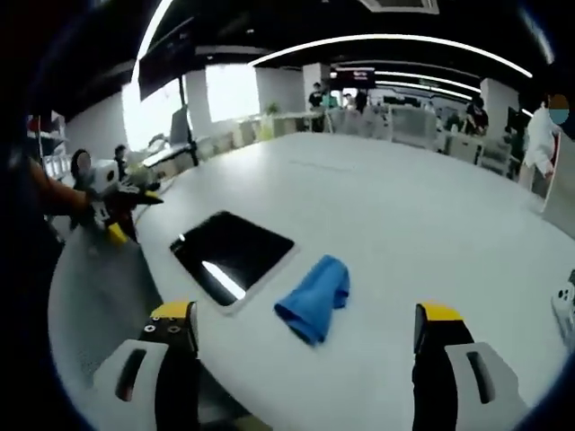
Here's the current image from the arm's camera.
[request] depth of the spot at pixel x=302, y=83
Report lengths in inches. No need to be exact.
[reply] 217 in
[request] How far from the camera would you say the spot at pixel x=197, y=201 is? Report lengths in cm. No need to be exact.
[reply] 49 cm
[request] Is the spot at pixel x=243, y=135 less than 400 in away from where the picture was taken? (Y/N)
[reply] Y
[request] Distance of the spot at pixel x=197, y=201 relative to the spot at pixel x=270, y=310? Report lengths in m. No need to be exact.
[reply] 0.41 m
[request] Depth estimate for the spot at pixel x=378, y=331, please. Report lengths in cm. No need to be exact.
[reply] 18 cm
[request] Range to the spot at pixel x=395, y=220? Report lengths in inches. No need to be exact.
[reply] 14 in
